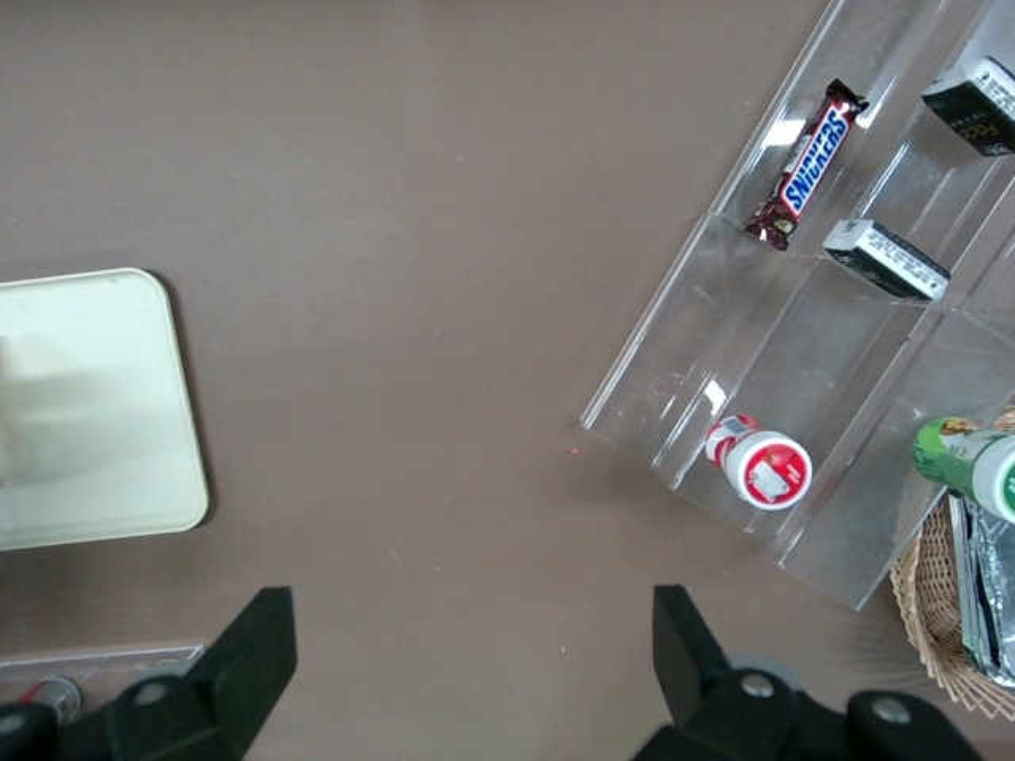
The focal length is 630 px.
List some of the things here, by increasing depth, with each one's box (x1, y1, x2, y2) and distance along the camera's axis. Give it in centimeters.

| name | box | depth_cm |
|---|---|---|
| white and red bottle | [706, 415, 812, 511] | 41.0 |
| brown candy bar | [745, 79, 868, 250] | 51.7 |

